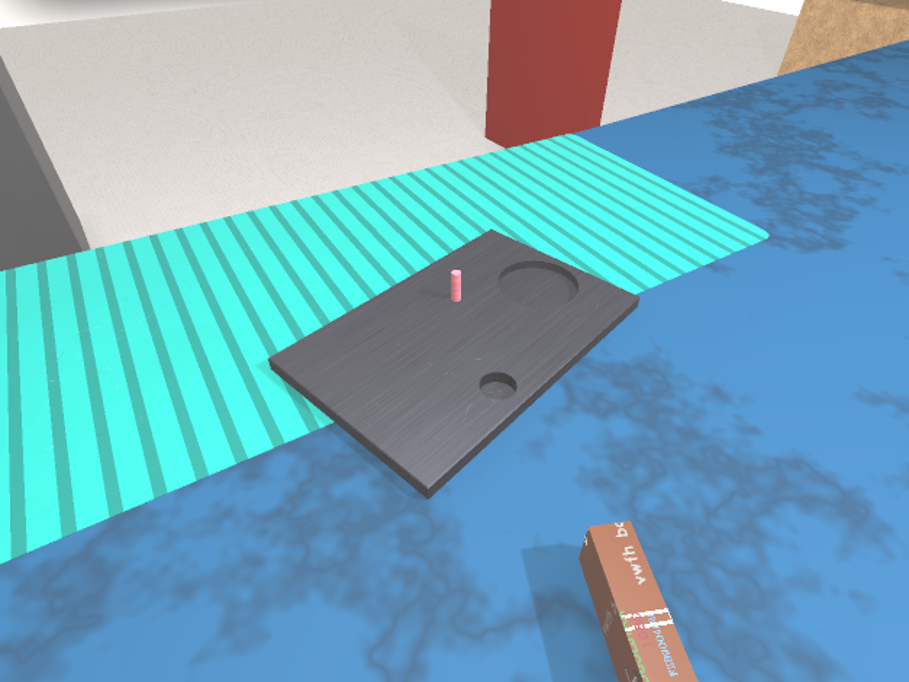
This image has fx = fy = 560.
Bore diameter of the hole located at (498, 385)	2 cm
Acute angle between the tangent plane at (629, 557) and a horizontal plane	0°
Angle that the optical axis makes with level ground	41°
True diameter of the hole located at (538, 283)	5 cm
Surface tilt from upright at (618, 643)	0°
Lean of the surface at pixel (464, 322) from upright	90°
